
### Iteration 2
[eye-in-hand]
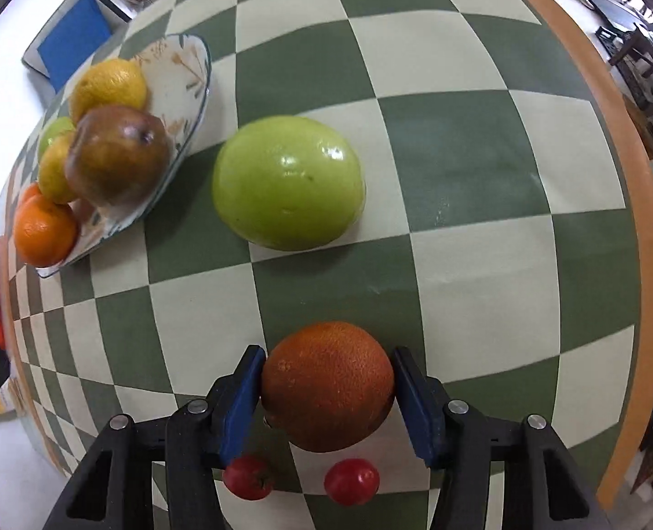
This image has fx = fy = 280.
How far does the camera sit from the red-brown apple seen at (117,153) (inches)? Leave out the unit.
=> 4.0
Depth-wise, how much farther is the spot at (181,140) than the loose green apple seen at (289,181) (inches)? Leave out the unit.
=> 1.9
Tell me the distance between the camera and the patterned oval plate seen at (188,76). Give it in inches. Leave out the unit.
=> 5.4

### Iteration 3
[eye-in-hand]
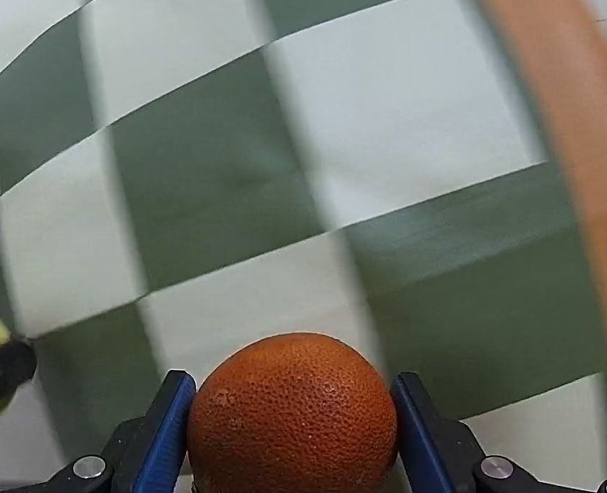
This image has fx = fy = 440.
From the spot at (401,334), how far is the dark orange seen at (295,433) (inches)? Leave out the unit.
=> 2.5

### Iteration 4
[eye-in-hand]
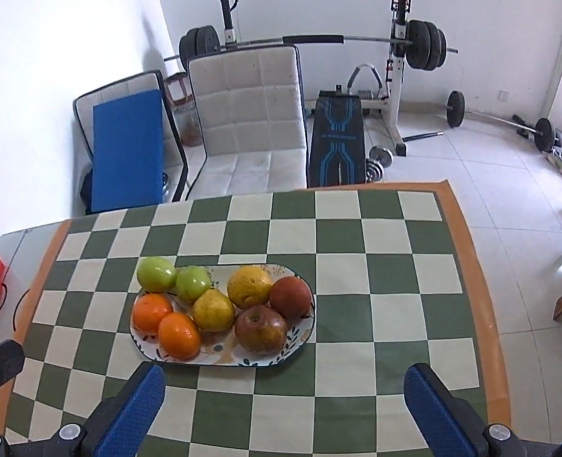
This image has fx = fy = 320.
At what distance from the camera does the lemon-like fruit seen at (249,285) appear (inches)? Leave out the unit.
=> 15.4

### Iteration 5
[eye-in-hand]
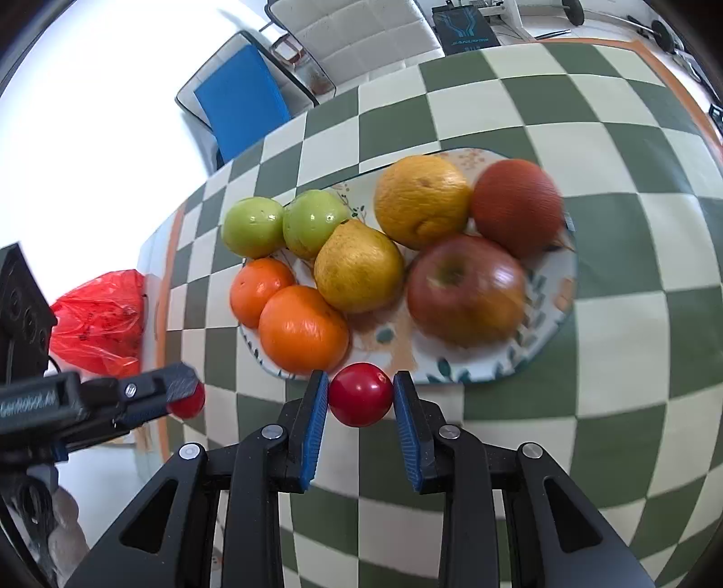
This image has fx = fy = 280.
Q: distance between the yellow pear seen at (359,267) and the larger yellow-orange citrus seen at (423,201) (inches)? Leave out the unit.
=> 1.9
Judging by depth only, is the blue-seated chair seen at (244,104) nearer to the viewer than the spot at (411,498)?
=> No.
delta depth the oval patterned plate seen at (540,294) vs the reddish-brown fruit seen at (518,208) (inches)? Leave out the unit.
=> 1.0
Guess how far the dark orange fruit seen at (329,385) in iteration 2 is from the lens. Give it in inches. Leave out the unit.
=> 3.5
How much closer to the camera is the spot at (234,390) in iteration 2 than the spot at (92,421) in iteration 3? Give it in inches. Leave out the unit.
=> 3.4

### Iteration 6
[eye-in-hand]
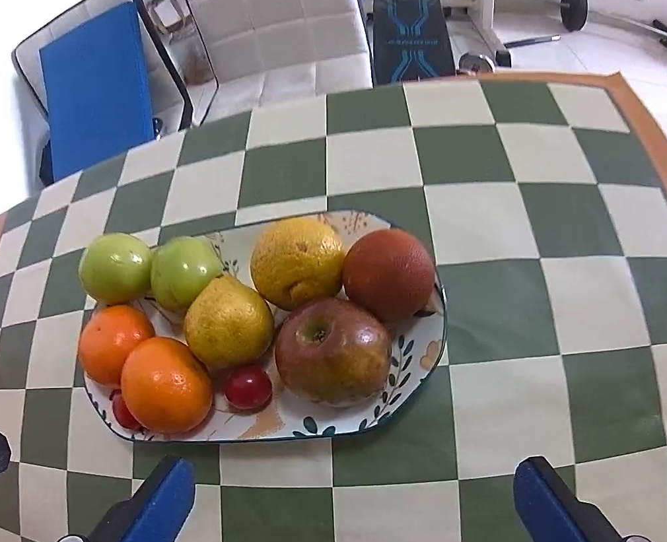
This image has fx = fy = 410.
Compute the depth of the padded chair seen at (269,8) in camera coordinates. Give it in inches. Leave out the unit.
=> 32.1
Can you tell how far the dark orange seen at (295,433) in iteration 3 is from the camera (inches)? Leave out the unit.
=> 3.4
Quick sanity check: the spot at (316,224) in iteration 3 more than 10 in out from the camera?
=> No.
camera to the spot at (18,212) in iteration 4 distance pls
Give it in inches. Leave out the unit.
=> 29.6
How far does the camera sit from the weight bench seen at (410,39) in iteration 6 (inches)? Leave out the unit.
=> 52.5
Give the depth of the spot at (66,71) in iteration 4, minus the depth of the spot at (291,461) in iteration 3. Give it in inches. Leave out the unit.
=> 32.9
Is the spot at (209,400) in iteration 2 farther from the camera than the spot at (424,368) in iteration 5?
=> No.
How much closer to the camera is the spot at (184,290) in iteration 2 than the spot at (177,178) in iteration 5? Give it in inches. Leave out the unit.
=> 23.1
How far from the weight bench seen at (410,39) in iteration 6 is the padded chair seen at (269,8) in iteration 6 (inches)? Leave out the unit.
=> 28.1
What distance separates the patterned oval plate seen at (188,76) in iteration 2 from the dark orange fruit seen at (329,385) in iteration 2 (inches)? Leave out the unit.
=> 7.7
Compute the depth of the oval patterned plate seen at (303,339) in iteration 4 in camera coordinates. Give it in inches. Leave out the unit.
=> 14.7
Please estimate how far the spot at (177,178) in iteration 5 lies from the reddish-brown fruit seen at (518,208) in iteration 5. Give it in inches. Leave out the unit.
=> 40.0
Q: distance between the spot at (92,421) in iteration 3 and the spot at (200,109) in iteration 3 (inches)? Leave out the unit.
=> 5.5
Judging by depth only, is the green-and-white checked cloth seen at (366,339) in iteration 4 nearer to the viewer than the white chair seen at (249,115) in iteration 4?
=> Yes.
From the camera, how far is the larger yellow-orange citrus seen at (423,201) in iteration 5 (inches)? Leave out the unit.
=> 5.3
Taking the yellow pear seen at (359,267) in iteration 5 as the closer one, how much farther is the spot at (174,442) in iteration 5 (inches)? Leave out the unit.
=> 8.1
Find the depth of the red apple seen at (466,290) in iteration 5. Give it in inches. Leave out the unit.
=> 4.6
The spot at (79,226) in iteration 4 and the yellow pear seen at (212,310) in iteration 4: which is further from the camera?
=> spot at (79,226) in iteration 4
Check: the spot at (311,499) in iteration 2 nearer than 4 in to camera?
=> No.
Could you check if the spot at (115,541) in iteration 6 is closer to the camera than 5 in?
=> Yes.
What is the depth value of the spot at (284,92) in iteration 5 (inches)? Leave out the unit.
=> 28.0
